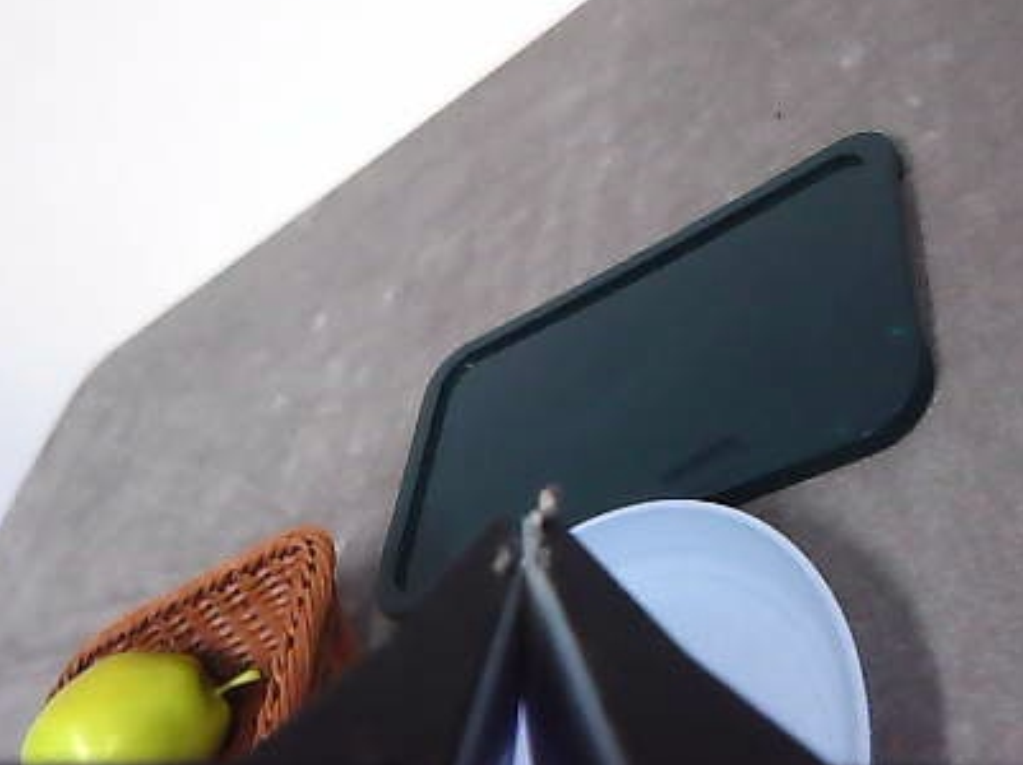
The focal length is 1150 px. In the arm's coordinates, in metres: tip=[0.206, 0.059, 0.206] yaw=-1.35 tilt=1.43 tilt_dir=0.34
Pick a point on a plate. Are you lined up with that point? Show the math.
Plate: pixel (748, 618)
Spot straight below the gripper: below the picture
Gap right in the picture ≈ -0.063 m
Gap up in the picture ≈ 0.177 m
Picture right, in the arm's axes = (cos(yaw), sin(yaw)) = (cos(-1.35), sin(-1.35)) = (0.219, -0.976)
Picture up, in the arm's axes = (-sin(yaw), cos(yaw)) = (0.976, 0.219)
Move = gap right × picture right + gap up × picture up = -0.063 × (0.219, -0.976) + 0.177 × (0.976, 0.219) = (0.159, 0.100) m
New position = tip + move = (0.206, 0.059) + (0.159, 0.100) = (0.365, 0.159) m
Distance to move = √(0.159² + 0.100²) = 0.188 m
Lined up (within 0.02 m)? 0.188 ≥ 0.02, so no
